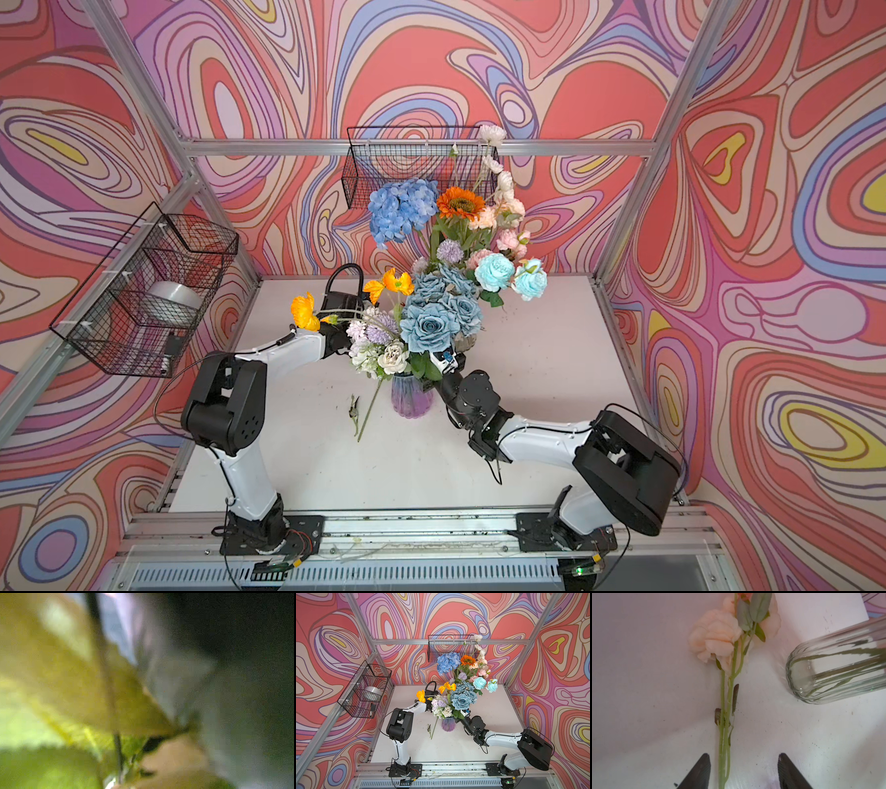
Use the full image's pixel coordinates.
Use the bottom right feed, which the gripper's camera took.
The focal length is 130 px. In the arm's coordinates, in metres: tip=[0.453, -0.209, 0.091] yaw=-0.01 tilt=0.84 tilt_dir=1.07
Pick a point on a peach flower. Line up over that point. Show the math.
Peach flower: pixel (717, 636)
Going straight down, the gripper lands at: (712, 746)
Error right in the image ≈ -0.014 m, after correcting for the viewing angle (in raw pixels, the point is right of the landing spot)
Error up in the image ≈ 0.108 m
Image right, in the arm's axes = (cos(yaw), sin(yaw)) = (cos(-0.01), sin(-0.01)) = (1.000, -0.010)
Image up, in the arm's axes = (-sin(yaw), cos(yaw)) = (0.010, 1.000)
Move = error right × image right + error up × image up = -0.014 × (1.000, -0.010) + 0.108 × (0.010, 1.000) = (-0.013, 0.108) m
Target = tip + move = (0.453, -0.209) + (-0.013, 0.108) = (0.440, -0.101) m
Distance to move = √((-0.013)² + 0.108²) = 0.109 m
Lined up already (within 0.02 m)? 0.109 ≥ 0.02, so no
